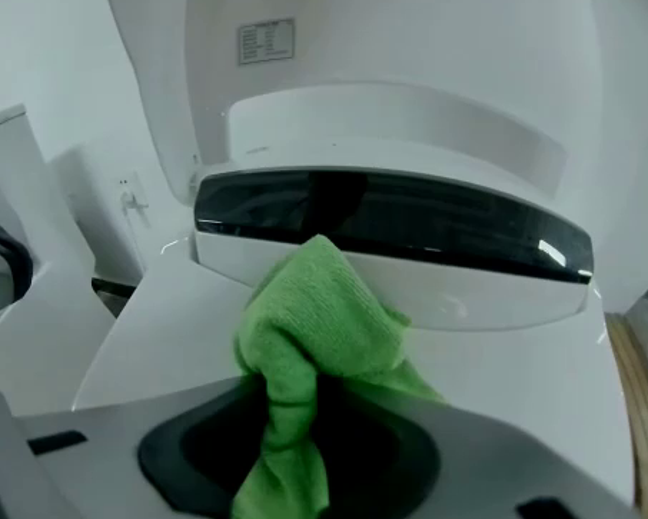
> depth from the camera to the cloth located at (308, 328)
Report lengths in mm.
83 millimetres.
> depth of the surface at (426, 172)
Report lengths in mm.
116 millimetres.
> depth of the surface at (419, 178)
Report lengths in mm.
113 millimetres.
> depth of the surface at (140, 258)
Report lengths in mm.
482 millimetres.
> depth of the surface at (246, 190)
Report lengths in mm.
120 millimetres.
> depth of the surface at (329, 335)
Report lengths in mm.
84 millimetres.
